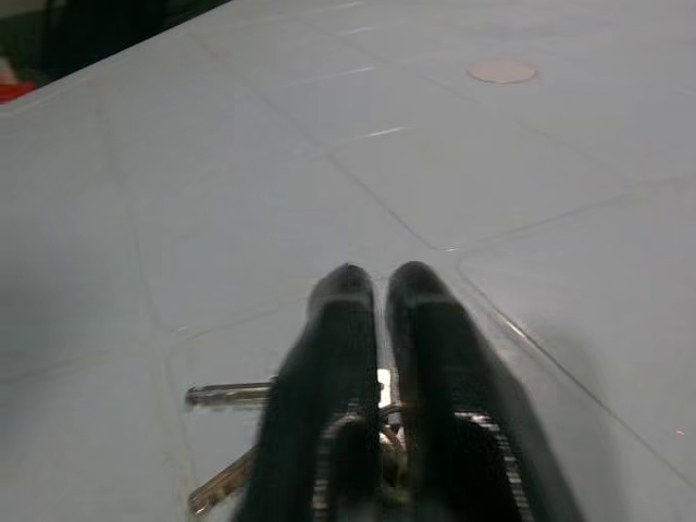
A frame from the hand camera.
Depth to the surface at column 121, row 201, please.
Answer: 9.3 inches.
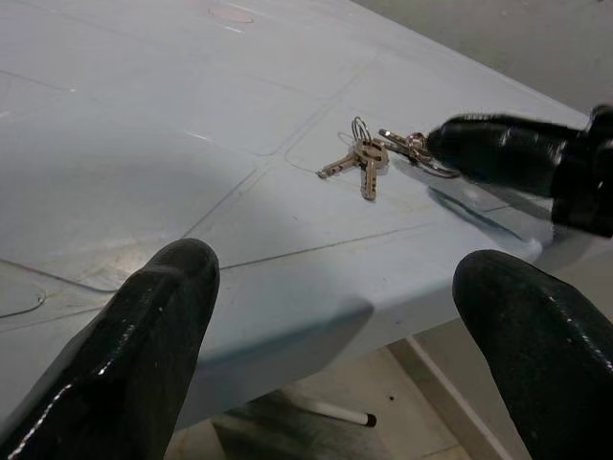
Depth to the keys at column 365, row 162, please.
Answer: 9.2 inches.
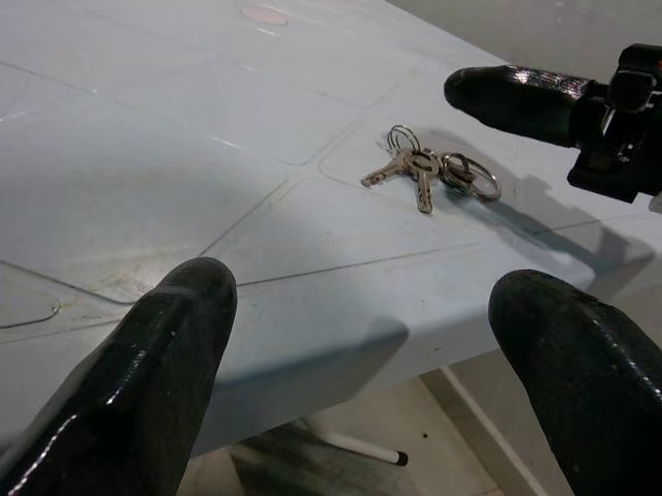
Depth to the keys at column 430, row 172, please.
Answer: 9.3 inches.
